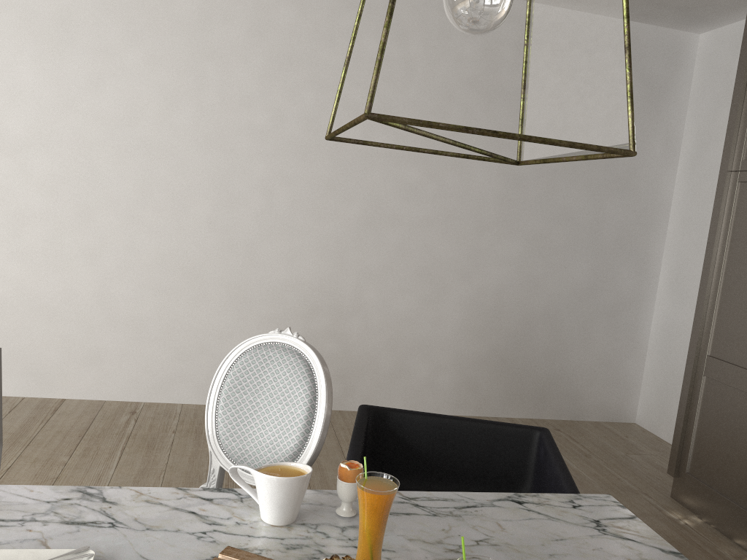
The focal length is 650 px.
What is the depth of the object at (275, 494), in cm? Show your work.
Opposite edges: (228, 470), (311, 470)
Actual span ≈ 15.6 cm
Apparent span = 311 − 228 = 83 px
Distance from the camera = focal length × actual span ÷ apparent span = 650 × 15.6 ÷ 83 = 122.2 cm
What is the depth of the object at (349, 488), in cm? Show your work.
Opposite edges: (352, 460), (342, 516)
Actual span ≈ 11.2 cm
Apparent span = √((352 − 342)² + (516 − 460)²) = 57 px
Distance from the camera = focal length × actual span ÷ apparent span = 650 × 11.2 ÷ 57 = 127.7 cm
